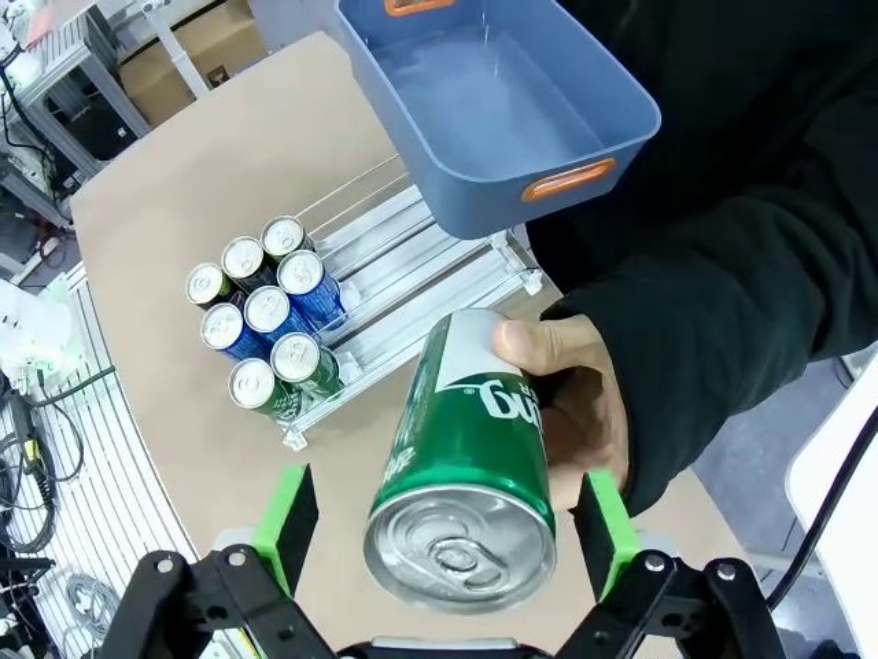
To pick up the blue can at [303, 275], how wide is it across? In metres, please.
0.050 metres
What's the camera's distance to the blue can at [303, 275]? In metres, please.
0.509 metres
